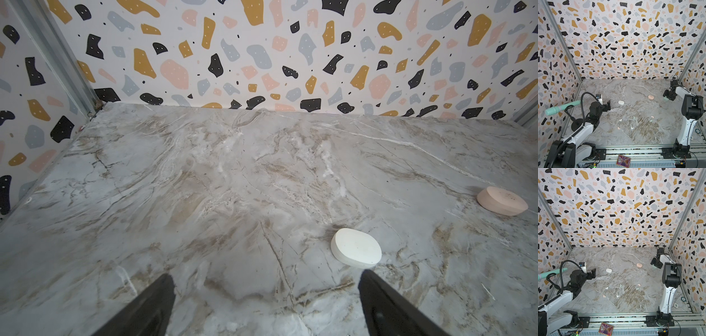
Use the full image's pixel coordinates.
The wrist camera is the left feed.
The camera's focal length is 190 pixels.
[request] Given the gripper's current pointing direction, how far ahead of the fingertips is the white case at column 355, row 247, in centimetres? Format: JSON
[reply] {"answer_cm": 11.3}
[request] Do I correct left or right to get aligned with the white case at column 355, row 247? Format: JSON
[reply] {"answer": "right"}
